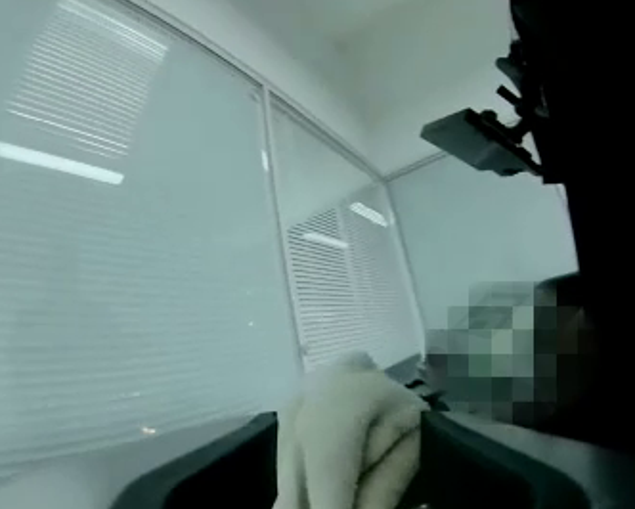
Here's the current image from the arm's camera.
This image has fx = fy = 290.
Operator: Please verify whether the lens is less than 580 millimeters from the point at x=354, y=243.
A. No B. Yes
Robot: A. No
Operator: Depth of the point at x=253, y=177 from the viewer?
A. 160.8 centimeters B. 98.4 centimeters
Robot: B. 98.4 centimeters
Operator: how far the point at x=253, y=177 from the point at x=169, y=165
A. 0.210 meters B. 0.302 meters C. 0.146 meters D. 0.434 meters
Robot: B. 0.302 meters
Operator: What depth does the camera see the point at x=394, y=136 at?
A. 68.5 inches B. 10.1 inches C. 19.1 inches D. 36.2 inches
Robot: A. 68.5 inches
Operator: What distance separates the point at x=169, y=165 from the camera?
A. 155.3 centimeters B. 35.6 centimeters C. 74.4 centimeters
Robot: C. 74.4 centimeters
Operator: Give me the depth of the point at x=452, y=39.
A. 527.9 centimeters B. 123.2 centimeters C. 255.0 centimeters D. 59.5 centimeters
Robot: B. 123.2 centimeters
